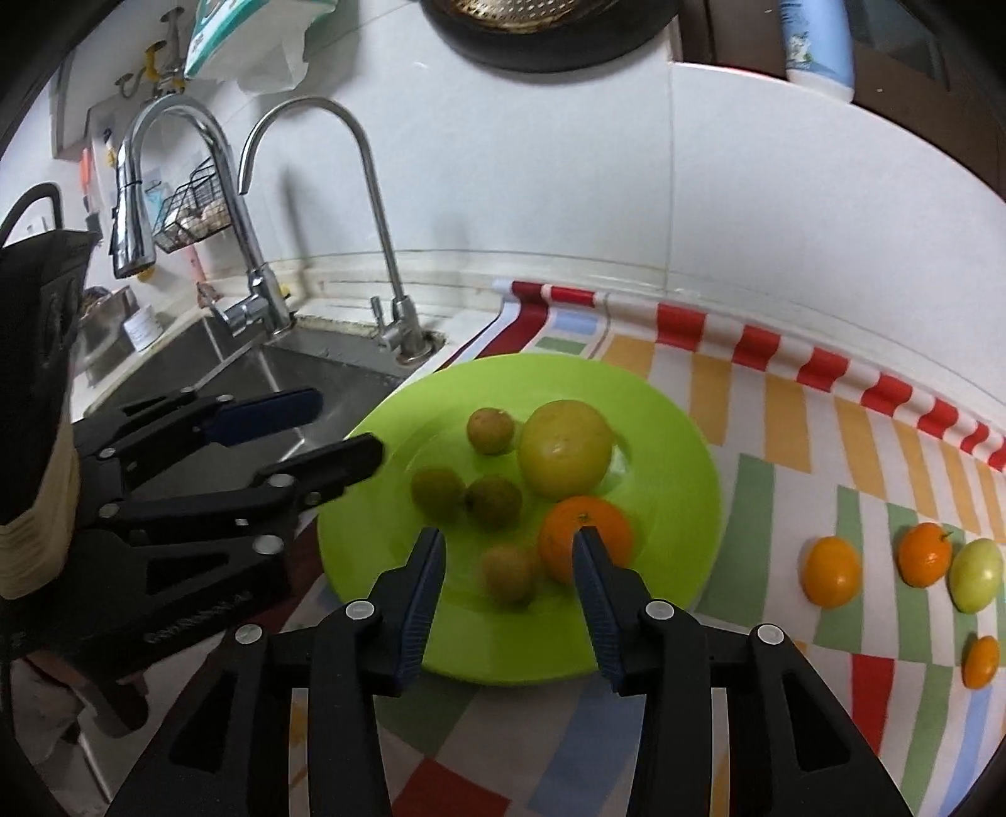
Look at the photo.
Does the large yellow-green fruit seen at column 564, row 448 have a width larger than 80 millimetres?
No.
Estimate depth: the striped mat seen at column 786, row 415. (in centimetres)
Approximately 23.7 centimetres.
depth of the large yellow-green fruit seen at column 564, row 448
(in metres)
Approximately 0.180 metres.
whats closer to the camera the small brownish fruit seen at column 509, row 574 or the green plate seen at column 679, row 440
The small brownish fruit.
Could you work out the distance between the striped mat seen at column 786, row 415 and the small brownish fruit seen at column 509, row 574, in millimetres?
Approximately 235 millimetres.
